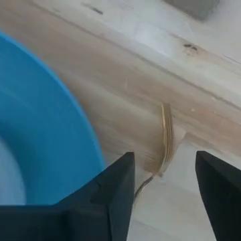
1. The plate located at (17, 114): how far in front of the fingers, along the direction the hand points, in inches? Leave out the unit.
2.4
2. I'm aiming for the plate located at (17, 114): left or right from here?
left
